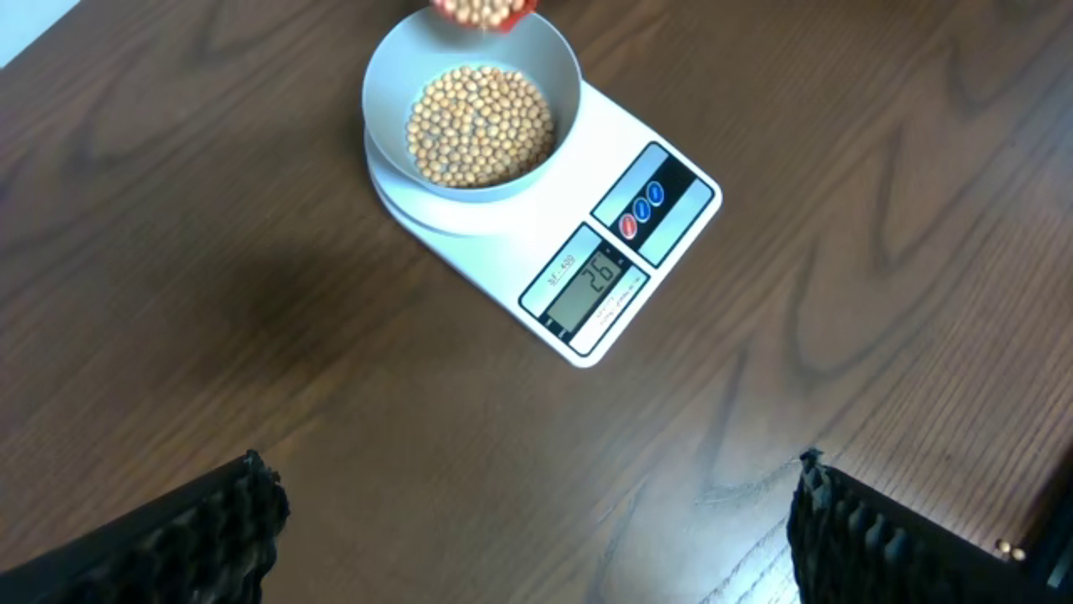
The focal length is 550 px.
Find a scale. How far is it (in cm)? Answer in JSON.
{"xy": [567, 249], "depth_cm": 34.2}
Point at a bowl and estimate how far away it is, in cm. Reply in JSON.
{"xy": [426, 47], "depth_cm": 32.3}
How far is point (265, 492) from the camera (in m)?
0.096
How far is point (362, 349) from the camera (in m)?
0.349
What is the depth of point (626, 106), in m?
0.389
